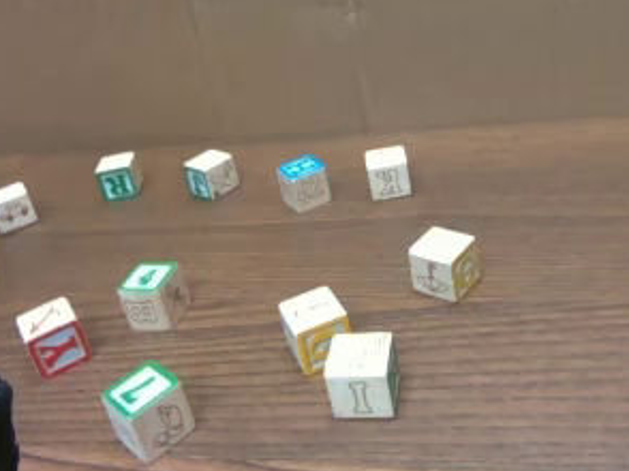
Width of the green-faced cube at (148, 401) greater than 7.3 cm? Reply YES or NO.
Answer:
NO
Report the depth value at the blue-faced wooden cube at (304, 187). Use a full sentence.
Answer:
Looking through the camera, the blue-faced wooden cube at (304, 187) is about 52.8 cm away.
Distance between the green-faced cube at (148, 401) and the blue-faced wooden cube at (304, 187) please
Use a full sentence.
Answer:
Going straight from the green-faced cube at (148, 401) to the blue-faced wooden cube at (304, 187) covers 22.7 cm.
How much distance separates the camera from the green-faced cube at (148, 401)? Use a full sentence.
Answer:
In camera coordinates, the green-faced cube at (148, 401) has a depth of 32.8 cm.
